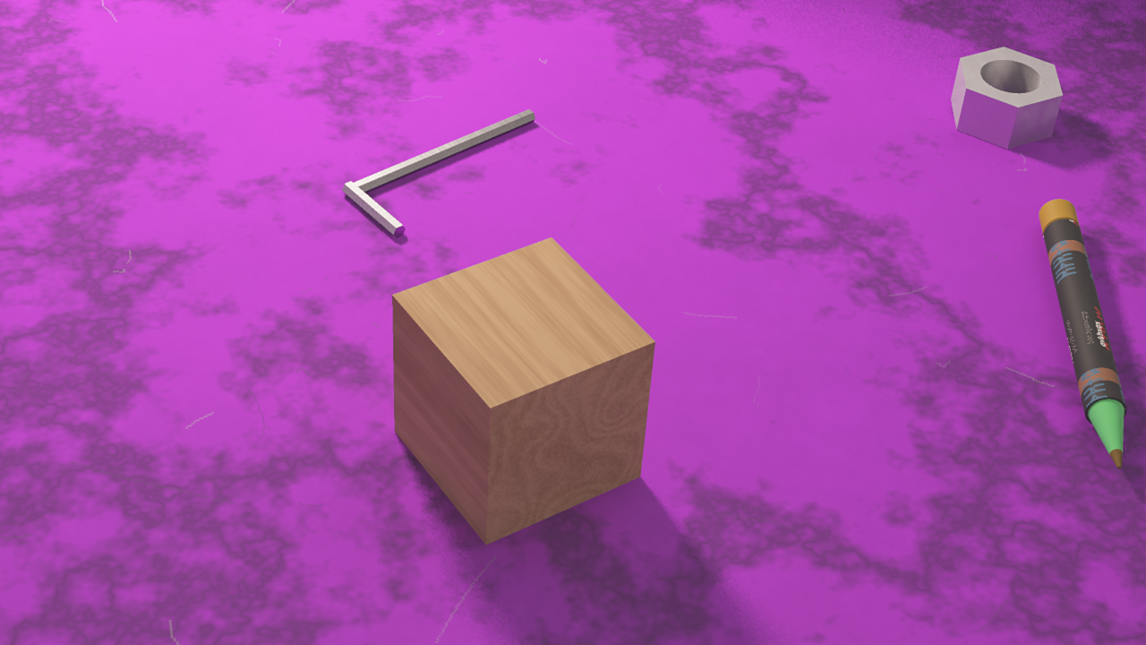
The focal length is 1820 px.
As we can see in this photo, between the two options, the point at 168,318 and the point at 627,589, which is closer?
the point at 627,589

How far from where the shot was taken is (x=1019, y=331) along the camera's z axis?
0.535 m

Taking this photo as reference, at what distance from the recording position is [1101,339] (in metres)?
0.517

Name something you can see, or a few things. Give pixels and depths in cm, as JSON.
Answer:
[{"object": "marker", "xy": [1084, 325], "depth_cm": 52.2}, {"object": "nut", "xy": [1005, 98], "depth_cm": 59.8}]

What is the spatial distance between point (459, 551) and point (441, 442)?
28mm

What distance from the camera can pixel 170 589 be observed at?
0.444 meters

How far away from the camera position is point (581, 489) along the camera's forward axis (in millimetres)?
470

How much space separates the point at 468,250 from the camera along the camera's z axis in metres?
0.550

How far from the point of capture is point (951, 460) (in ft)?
1.616

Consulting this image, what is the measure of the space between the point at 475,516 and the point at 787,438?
92 mm

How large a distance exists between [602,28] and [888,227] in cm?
14.1

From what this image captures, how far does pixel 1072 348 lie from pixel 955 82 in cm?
13.4

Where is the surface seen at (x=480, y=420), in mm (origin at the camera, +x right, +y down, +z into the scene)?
(-22, 24, 437)

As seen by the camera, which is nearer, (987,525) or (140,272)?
(987,525)

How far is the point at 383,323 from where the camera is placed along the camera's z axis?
1.714ft

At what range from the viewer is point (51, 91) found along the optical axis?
60.2cm

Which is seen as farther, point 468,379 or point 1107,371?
point 1107,371

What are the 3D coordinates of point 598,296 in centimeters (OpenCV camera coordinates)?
(0.7, -0.7, 46.2)
